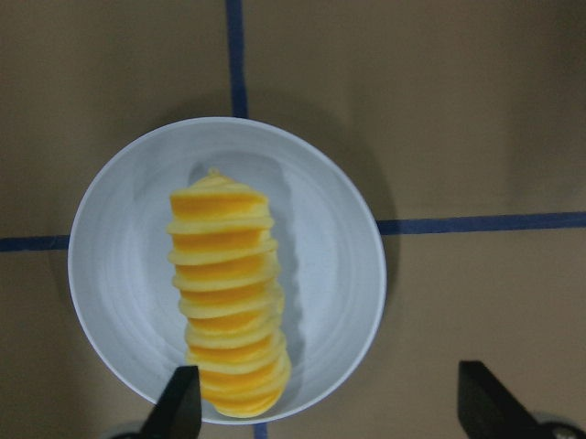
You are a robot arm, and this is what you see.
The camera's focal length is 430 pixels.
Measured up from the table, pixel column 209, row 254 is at 4.7 centimetres.
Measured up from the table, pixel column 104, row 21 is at 0.0 centimetres.
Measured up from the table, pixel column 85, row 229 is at 2.3 centimetres.
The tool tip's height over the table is 12.8 centimetres.
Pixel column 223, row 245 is 4.4 centimetres above the table.
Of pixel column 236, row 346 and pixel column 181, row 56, pixel column 181, row 56 is lower.
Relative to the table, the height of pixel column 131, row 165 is 2.0 centimetres.
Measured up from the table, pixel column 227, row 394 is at 4.5 centimetres.
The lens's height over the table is 27.3 centimetres.
